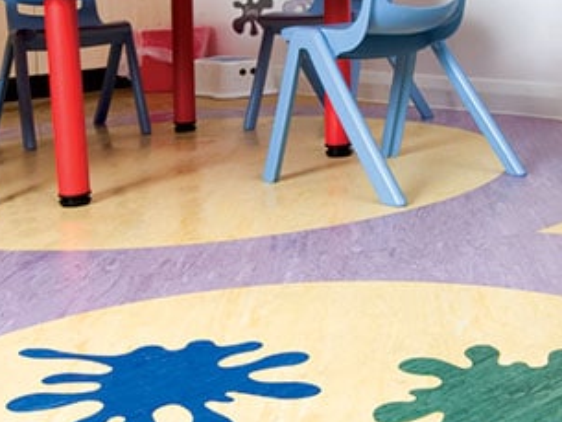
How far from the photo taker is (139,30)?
19.7 feet

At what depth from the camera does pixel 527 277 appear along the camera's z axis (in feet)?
7.87

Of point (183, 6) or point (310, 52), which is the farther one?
point (183, 6)

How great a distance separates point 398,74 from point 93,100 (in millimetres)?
2393

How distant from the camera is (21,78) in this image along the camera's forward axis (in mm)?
4287

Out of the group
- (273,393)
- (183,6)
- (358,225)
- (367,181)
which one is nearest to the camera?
(273,393)

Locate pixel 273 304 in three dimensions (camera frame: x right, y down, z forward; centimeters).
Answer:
(-1, 17, 228)

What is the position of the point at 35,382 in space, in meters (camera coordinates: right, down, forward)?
(-0.38, 0.26, 1.93)

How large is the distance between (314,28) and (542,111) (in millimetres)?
1548

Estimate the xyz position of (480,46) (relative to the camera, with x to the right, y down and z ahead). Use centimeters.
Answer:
(77, -63, 479)

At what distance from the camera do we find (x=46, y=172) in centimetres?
380

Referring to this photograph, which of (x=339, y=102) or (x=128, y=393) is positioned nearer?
(x=128, y=393)

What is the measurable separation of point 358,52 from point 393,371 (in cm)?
155

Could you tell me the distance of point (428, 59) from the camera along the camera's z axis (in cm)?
506

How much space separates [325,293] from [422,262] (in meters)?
0.29

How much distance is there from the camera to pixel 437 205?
3075 mm

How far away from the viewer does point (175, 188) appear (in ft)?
11.3

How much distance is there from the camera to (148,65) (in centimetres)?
582

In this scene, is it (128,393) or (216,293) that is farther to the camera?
(216,293)

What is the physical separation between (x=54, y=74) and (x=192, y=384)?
4.90ft

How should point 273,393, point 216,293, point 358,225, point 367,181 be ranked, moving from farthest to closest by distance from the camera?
1. point 367,181
2. point 358,225
3. point 216,293
4. point 273,393

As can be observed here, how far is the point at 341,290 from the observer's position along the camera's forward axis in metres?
2.36

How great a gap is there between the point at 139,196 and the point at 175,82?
118 centimetres
